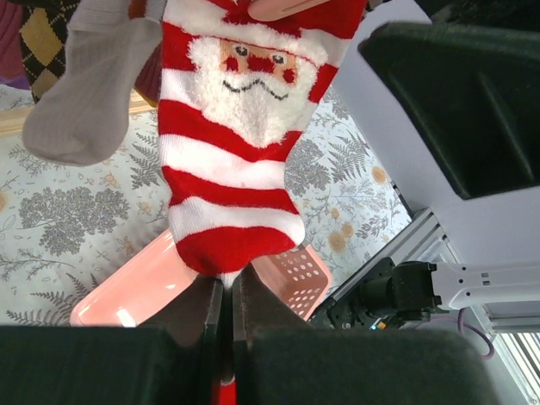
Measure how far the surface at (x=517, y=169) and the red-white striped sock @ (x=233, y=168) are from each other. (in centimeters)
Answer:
Approximately 10.3cm
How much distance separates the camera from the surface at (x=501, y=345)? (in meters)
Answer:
Approximately 0.867m
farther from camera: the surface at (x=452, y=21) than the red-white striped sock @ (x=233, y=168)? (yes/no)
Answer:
Yes
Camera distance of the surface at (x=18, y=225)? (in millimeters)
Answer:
Approximately 408mm
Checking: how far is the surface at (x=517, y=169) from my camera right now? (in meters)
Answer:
Approximately 0.142m
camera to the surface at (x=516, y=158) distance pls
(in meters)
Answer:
Approximately 0.140m
